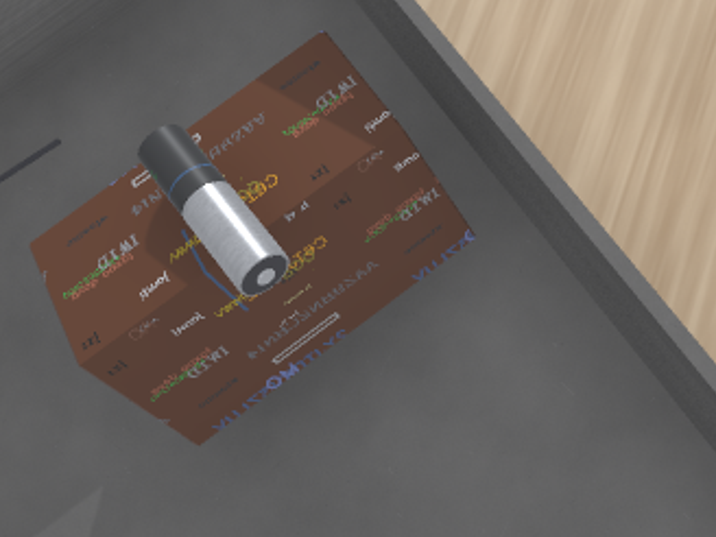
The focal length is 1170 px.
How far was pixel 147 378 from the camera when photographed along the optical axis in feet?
1.342

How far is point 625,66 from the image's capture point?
1.518 feet

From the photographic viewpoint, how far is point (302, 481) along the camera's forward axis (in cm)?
45.1

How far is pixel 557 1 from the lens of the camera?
18.85 inches

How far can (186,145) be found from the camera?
39.2 centimetres

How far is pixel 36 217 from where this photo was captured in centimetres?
51.4

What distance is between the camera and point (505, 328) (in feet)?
1.459
